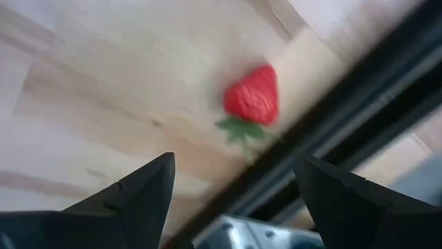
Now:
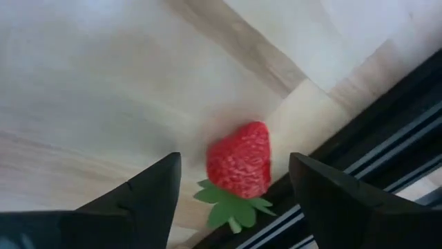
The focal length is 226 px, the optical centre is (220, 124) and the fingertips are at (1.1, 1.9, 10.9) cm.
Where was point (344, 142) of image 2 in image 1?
[343, 90]
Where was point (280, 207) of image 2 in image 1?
[289, 138]
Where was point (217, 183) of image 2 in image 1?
[235, 113]
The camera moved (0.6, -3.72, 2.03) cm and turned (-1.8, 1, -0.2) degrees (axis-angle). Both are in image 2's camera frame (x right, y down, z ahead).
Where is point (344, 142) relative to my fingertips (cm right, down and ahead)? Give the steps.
Same point in image 1: (343, 90)
Lens distortion: small
With the camera's turn undone = (343, 90) rotated by (1.8, -1, 0.2) degrees = (339, 83)
Disparity in y = 83 - 142 = -59 px
Pixels from centre = 83 - 124 = -41 px
Depth = (focal length · move down - pixels from centre · move ahead) / disparity = (226 · (-3.72) - (-41) · 2.03) / (-59) = (-840.72 - (-83.23)) / (-59) = -757.49 / (-59) = 12.8 cm
Right of the camera = (x - centre x) · depth / focal length = (344 - 220) · 12.8 / 226 = 7.0 cm
Down from the camera = (y - centre y) · depth / focal length = (142 - 124) · 12.8 / 226 = 1.0 cm
From the fingertips = (right, down, depth) - fingertips = (7.0, 1.0, 12.8) - (1.1, 1.9, 10.9) = (5.9, -0.9, 1.9) cm
Between the fingers? no
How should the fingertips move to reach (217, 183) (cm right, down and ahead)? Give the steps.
Same point in image 1: (235, 113)
Lens distortion: small
With the camera's turn undone = (235, 113) rotated by (1.8, -1, 0.2) degrees = (231, 106)
Disparity in y = 106 - 183 = -77 px
Pixels from centre = 106 - 124 = -18 px
Depth = (focal length · move down - pixels from centre · move ahead) / disparity = (226 · (-3.72) - (-18) · 2.03) / (-77) = (-840.72 - (-36.54)) / (-77) = -804.18 / (-77) = 10.4 cm
Right of the camera = (x - centre x) · depth / focal length = (217 - 220) · 10.4 / 226 = -0.1 cm
Down from the camera = (y - centre y) · depth / focal length = (183 - 124) · 10.4 / 226 = 2.7 cm
From the fingertips = (right, down, depth) - fingertips = (-0.1, 2.7, 10.4) - (1.1, 1.9, 10.9) = (-1.2, 0.8, -0.5) cm
Between the fingers? yes
